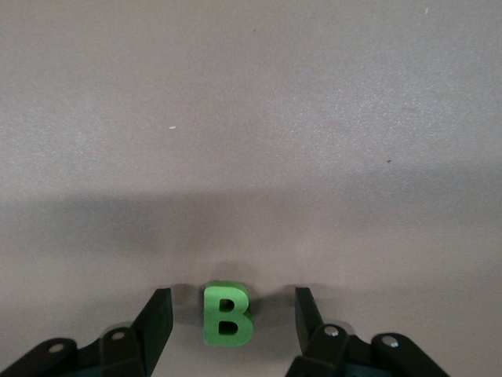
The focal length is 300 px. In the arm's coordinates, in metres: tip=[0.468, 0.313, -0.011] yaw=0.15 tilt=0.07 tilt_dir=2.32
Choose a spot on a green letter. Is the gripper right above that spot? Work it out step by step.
Green letter: at (227, 316)
Where the gripper would land: (232, 300)
Offset right in the picture ≈ 0.000 m
Offset up in the picture ≈ -0.002 m
Picture right, in the arm's axes = (cos(yaw), sin(yaw)) = (cos(0.15), sin(0.15)) = (0.989, 0.149)
Picture up, in the arm's axes = (-sin(yaw), cos(yaw)) = (-0.149, 0.989)
Move = offset right × picture right + offset up × picture up = 0.000 × (0.989, 0.149) + (-0.002) × (-0.149, 0.989) = (0.000, -0.002) m
New position = tip + move = (0.468, 0.313) + (0.000, -0.002) = (0.468, 0.311) m
Distance to move = √(0.000² + (-0.002)²) = 0.002 m
Lined up (within 0.02 m)? 0.002 < 0.02, so yes
